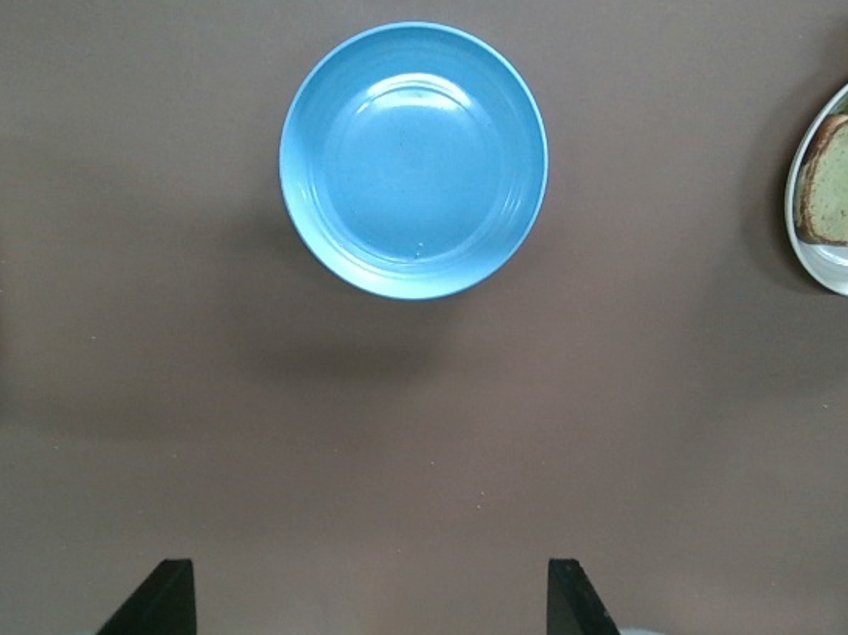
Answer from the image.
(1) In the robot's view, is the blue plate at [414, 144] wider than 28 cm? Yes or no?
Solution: no
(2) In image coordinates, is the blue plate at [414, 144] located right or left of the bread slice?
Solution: left
